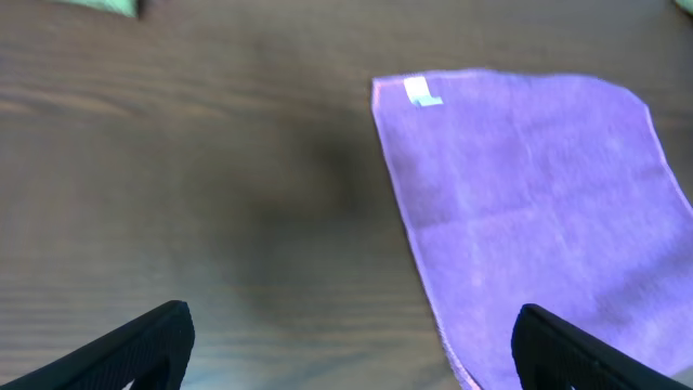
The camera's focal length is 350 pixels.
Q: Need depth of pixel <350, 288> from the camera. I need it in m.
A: Estimated at 0.252 m.
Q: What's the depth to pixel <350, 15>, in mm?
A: It's 336 mm away.
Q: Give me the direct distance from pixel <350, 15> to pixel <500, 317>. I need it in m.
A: About 0.297 m, straight-line.
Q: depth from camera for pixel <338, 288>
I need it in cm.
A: About 25.0 cm from the camera.
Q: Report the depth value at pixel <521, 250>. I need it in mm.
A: About 288 mm.
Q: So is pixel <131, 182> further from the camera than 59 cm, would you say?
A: no
